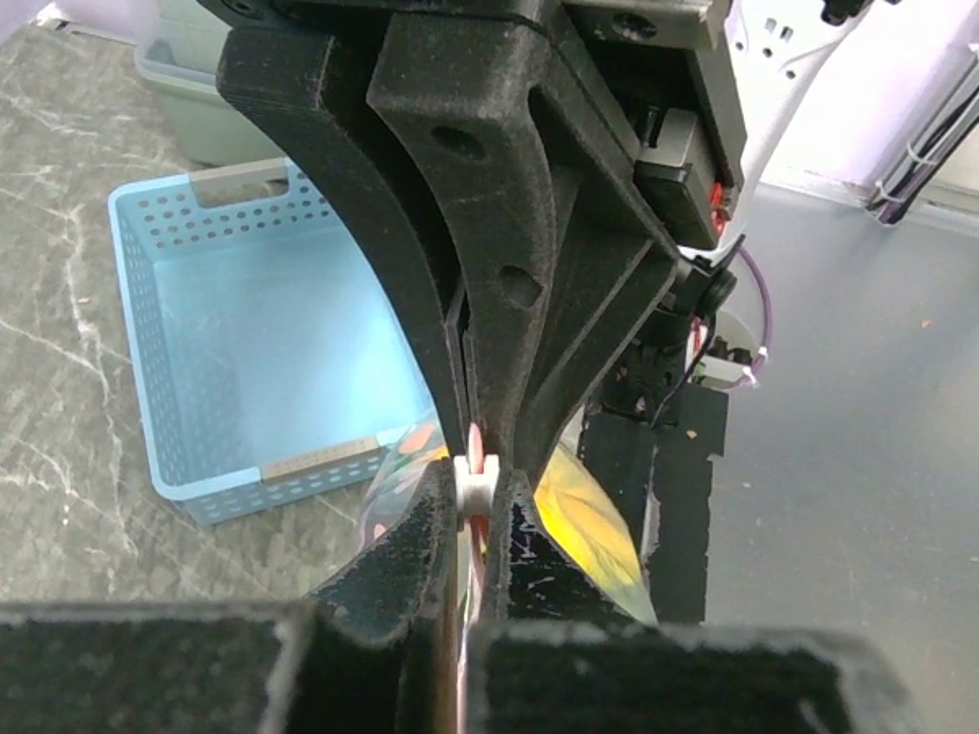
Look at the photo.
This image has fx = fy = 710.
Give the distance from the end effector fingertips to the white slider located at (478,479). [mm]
Estimated at 17 mm.
